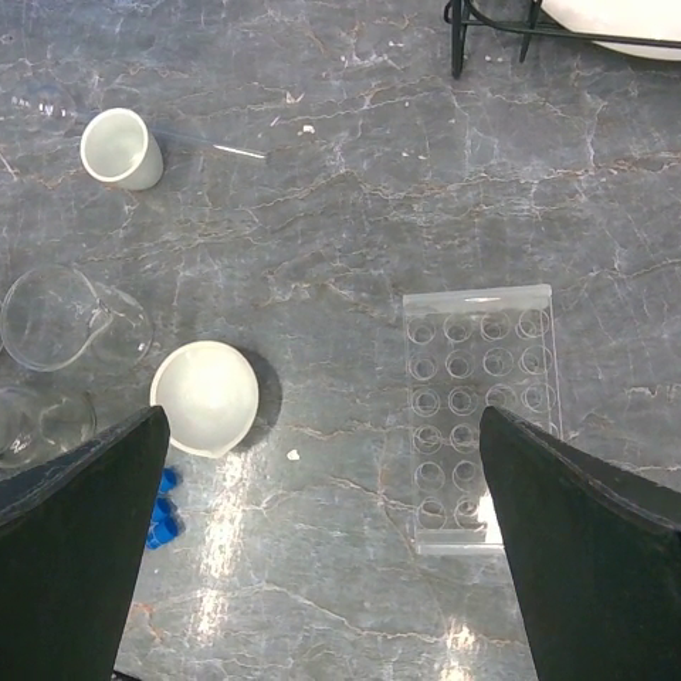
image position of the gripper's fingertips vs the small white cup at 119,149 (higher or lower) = lower
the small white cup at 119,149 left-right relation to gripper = left
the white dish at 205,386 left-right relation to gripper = left
